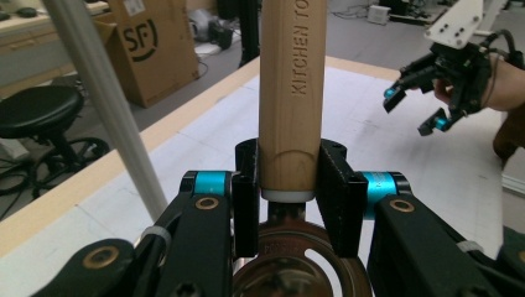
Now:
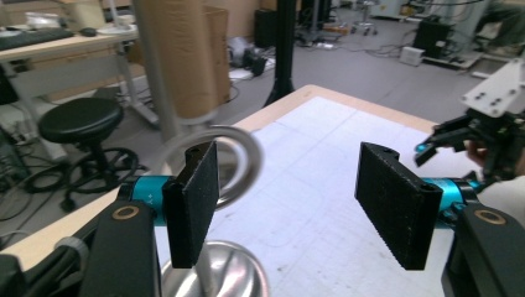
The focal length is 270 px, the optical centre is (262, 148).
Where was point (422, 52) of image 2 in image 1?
[389, 10]
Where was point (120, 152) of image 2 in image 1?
[88, 142]
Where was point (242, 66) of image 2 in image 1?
[207, 40]
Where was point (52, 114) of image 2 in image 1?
[1, 108]
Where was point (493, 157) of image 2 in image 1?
[459, 92]
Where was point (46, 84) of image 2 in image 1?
out of view
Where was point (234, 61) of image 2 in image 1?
[199, 35]
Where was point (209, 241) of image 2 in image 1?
hidden
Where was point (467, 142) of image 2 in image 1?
[434, 82]
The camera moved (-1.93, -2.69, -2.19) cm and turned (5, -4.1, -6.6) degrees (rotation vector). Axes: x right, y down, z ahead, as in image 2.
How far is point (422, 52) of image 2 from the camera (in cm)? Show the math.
Same point in image 1: (389, 10)
Lens distortion: small
Without the rotation = (389, 10) rotated by (-5, 4.1, 6.6) degrees = (422, 50)
Disparity in y = 50 − 52 = -2 px, too small to triangulate
Depth ≈ 293.6 cm
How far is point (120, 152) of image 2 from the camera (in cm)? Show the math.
Same point in image 1: (88, 142)
Lens distortion: small
Without the rotation = (88, 142) rotated by (-5, 4.1, 6.6) degrees = (115, 147)
Disparity in x = 115 − 120 = -5 px, too small to triangulate
Depth ≈ 145.9 cm
